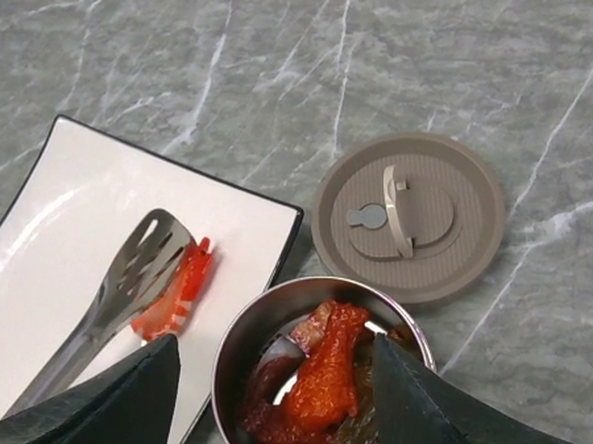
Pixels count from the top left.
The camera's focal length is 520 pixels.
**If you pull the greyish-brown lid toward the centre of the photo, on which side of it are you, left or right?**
left

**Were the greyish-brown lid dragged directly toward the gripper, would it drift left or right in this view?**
left

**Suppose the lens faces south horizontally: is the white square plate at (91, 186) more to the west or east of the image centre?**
east

